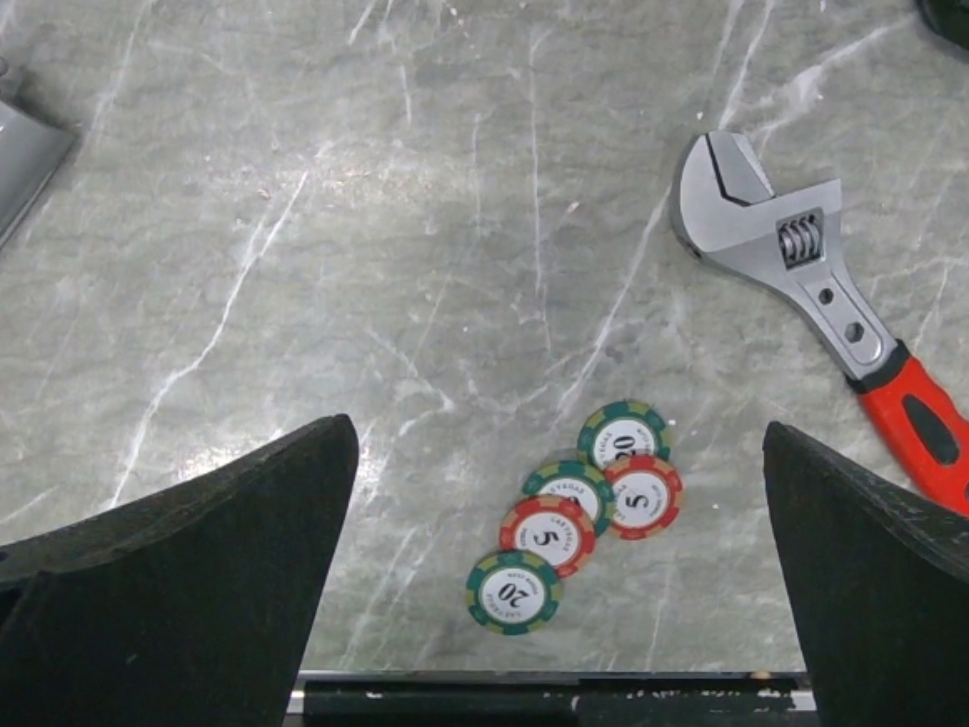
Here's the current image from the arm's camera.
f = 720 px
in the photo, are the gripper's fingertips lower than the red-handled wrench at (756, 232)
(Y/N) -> Y
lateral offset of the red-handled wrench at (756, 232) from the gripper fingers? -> 72 mm to the right
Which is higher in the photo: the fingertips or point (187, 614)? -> the fingertips
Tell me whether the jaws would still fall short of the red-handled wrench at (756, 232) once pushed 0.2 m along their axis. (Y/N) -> N
